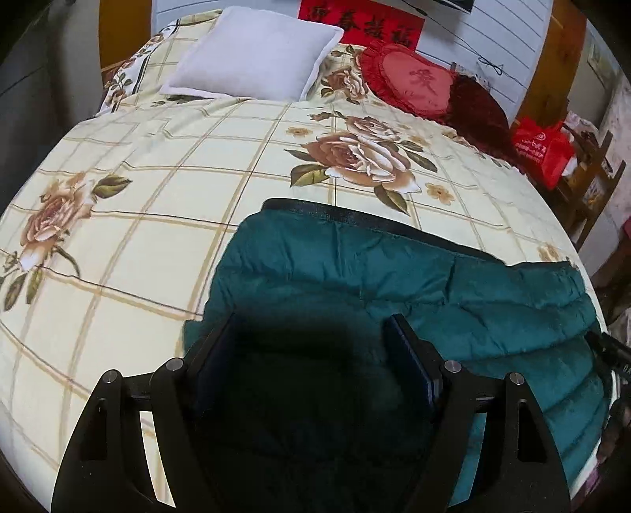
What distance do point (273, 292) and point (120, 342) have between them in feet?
0.47

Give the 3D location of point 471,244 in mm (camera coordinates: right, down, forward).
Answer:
(211, -20, 274)

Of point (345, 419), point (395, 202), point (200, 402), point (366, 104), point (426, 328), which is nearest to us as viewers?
point (200, 402)

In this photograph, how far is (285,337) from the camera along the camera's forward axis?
4.36 inches

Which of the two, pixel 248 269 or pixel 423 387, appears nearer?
pixel 423 387

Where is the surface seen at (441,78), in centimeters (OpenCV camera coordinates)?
(51.3, -71.5, 66.3)

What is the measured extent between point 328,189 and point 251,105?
0.33 meters

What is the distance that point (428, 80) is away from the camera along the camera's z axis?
0.66 metres

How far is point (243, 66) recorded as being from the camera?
1.460ft

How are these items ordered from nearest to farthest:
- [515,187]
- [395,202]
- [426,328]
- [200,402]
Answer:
[200,402] → [426,328] → [395,202] → [515,187]

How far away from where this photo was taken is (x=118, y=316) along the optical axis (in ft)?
0.51

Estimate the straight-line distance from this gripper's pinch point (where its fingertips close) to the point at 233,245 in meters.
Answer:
0.06

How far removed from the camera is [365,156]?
36.0cm

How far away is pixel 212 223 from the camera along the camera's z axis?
23.1 centimetres

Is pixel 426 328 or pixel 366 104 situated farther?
pixel 366 104

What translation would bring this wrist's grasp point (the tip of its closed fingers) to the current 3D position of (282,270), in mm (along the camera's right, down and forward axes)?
(-16, -29, 3)

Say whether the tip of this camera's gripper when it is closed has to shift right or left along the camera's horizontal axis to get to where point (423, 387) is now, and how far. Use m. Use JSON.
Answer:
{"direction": "right", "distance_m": 0.038}

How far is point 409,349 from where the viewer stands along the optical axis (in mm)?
86

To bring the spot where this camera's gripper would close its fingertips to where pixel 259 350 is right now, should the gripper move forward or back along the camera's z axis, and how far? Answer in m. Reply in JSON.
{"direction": "back", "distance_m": 0.023}

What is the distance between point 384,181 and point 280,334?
283 millimetres

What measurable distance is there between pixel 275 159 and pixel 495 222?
0.37 metres

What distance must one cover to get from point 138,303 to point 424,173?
0.43 meters

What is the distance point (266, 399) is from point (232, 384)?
16mm

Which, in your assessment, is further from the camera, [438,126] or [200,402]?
[438,126]

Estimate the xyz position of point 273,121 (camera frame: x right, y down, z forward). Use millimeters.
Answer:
(-71, -258, 400)

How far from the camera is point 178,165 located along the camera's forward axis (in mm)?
285

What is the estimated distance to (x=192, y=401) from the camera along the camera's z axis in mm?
60
